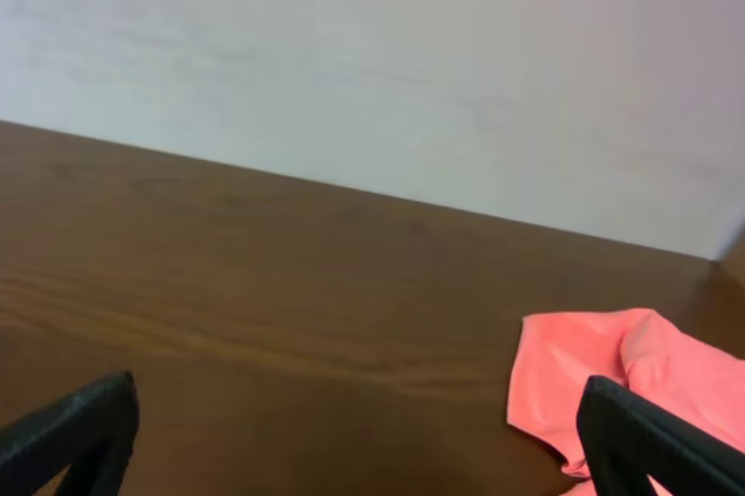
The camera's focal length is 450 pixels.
[request] Forward distance along the tool axis, fingertips to the pink cloth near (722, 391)?
1) 22.3 centimetres 2) 44.2 centimetres 3) 11.2 centimetres 4) 87.8 centimetres
[reply] 1)
[request] Is the pink cloth rightward of where the gripper currently is?
1) No 2) Yes
[reply] 2)
